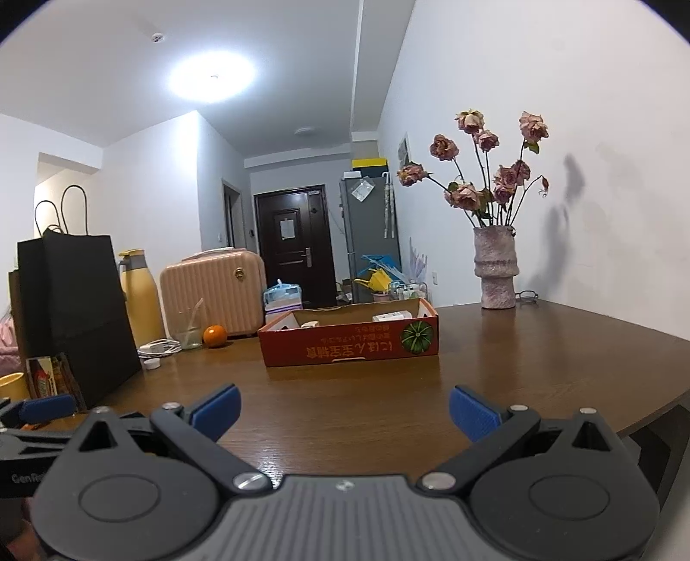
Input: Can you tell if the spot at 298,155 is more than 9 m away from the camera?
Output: No.
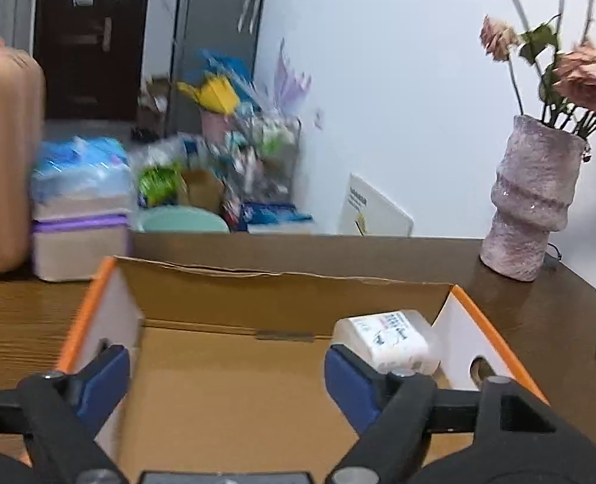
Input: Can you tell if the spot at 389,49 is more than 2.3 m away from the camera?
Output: No.
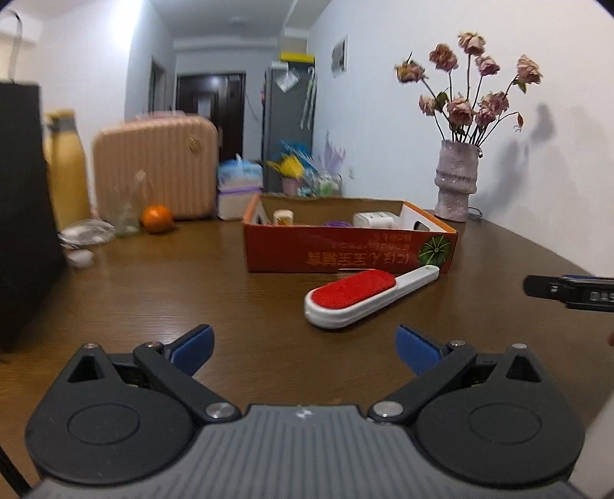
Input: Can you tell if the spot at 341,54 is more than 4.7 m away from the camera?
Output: No.
